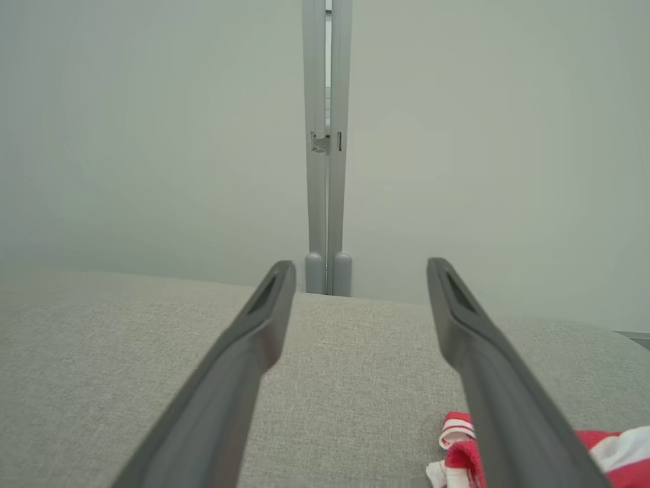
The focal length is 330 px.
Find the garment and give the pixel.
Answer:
(634, 461)

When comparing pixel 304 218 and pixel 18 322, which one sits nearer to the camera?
pixel 18 322

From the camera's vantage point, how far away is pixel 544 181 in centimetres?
49.7

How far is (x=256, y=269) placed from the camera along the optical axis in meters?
0.662

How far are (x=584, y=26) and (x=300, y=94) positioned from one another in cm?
39.5

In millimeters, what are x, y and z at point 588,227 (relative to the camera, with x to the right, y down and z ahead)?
(438, -27, 518)

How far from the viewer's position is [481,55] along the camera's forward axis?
43.9cm

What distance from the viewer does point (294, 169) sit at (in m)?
0.554

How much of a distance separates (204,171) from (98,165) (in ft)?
0.650

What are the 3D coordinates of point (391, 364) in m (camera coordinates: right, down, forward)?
(0.063, 0.116, 0.315)

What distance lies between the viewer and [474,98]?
0.463 m

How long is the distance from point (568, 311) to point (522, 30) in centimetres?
49.9

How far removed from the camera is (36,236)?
0.709m

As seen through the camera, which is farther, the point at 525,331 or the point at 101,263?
the point at 101,263

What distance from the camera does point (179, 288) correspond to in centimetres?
42.9

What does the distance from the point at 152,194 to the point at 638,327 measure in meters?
0.972

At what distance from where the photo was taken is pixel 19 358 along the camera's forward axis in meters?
0.318

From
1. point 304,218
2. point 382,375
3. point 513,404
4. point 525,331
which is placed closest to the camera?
point 513,404
